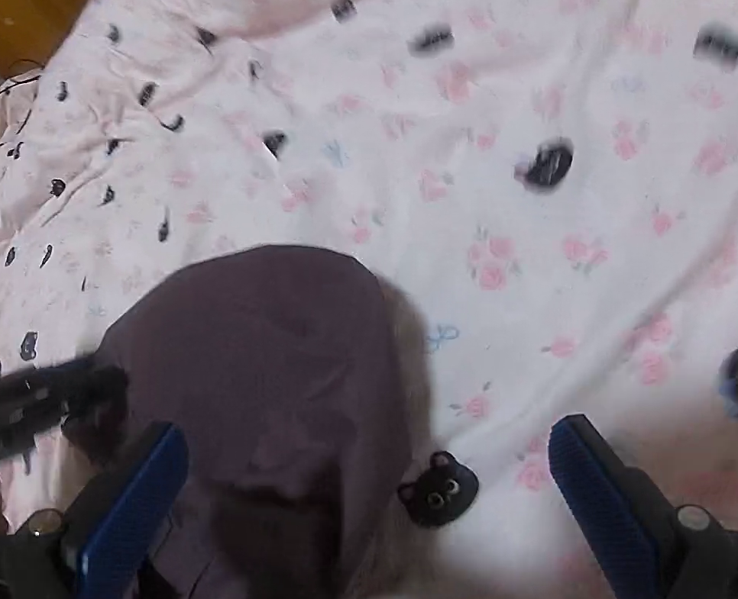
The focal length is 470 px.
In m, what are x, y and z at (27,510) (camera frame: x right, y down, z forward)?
(-0.313, 0.195, 0.315)

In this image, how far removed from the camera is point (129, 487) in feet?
0.259

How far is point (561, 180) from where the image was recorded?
0.673 feet

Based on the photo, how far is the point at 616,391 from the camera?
0.160m

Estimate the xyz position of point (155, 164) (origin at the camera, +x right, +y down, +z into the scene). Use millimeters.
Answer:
(-211, -133, 419)

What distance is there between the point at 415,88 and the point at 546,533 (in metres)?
0.249

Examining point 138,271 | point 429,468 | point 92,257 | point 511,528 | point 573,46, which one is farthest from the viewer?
point 92,257

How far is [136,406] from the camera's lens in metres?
0.218

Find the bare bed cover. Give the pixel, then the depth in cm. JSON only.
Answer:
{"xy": [610, 80], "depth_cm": 20.9}

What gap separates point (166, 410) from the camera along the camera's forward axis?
20.9 cm

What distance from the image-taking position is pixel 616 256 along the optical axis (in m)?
0.179

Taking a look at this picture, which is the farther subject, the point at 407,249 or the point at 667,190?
the point at 407,249

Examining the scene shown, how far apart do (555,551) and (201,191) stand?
0.332 m

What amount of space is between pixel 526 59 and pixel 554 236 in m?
0.120

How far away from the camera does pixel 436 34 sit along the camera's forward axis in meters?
0.287

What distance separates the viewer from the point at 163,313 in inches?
9.07

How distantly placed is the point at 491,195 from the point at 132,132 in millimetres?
467

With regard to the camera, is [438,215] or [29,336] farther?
[29,336]
